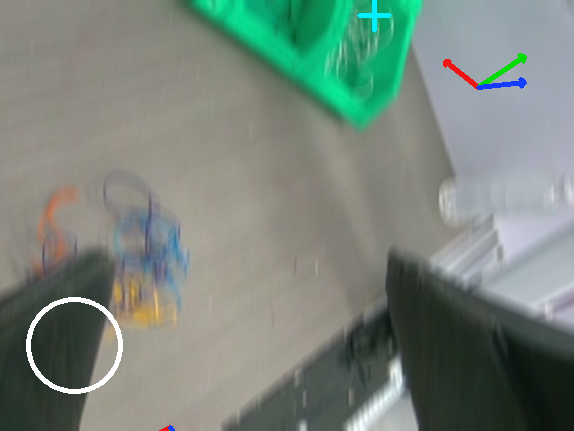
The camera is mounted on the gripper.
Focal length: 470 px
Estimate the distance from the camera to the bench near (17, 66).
About 41.6 centimetres from the camera.

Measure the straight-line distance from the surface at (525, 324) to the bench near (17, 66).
Looks like 46.7 centimetres.

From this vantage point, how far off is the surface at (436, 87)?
Close to 83.0 centimetres.

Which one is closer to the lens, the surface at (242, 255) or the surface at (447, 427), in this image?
Should be the surface at (447, 427).

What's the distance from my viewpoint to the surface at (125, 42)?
48.3 centimetres, roughly.

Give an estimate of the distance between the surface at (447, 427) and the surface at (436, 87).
Approximately 80.5 centimetres.

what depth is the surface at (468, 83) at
Looks like 78.8 centimetres.

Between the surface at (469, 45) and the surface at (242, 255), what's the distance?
Close to 51.7 centimetres.

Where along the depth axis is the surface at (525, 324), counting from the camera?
About 8.9 centimetres from the camera.

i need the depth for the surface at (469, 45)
The surface at (469, 45) sits about 76.3 centimetres away.

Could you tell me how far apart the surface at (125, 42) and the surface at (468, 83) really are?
Just about 56.1 centimetres.

